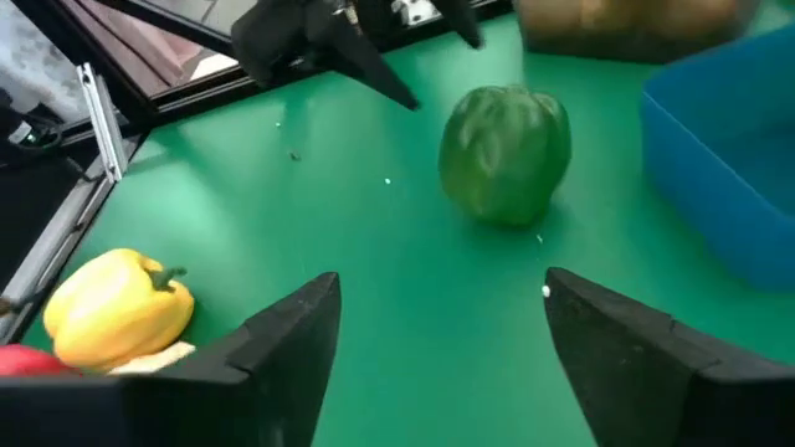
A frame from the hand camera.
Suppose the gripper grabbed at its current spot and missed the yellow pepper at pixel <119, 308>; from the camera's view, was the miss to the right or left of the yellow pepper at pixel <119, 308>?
Right

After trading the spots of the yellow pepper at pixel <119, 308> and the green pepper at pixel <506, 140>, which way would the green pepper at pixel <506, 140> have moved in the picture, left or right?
Left

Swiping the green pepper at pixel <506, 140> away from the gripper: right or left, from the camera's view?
Right

